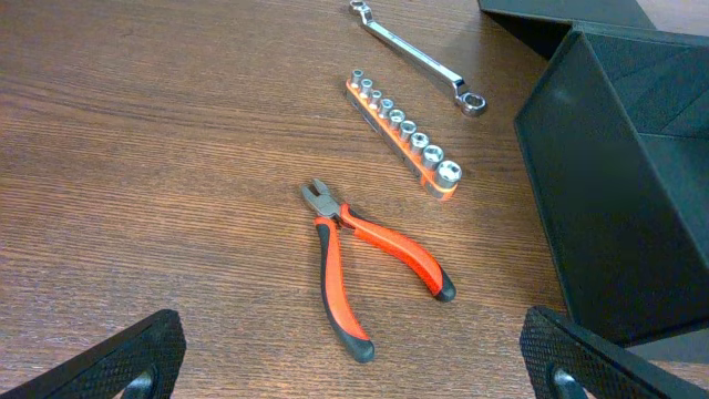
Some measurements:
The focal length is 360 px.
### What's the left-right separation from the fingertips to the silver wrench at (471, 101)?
9.4 cm to the right

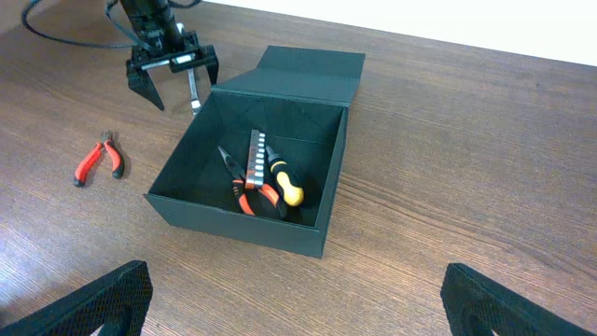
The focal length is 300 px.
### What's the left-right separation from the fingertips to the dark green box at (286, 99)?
1.5 cm to the left

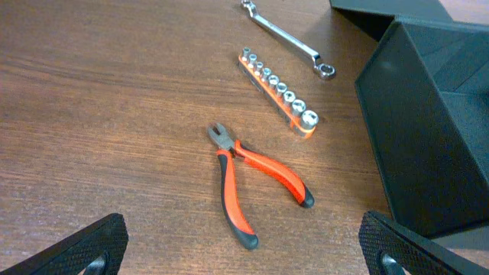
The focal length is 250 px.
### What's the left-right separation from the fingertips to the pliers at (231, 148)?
1.1 cm to the left

